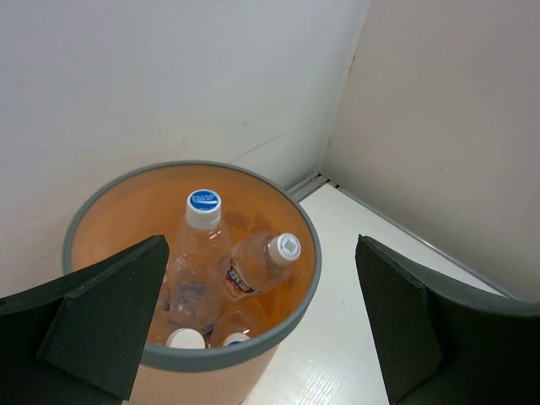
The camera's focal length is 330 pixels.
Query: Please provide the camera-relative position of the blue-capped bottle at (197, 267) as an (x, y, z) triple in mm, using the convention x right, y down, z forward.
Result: -82, 71, 359
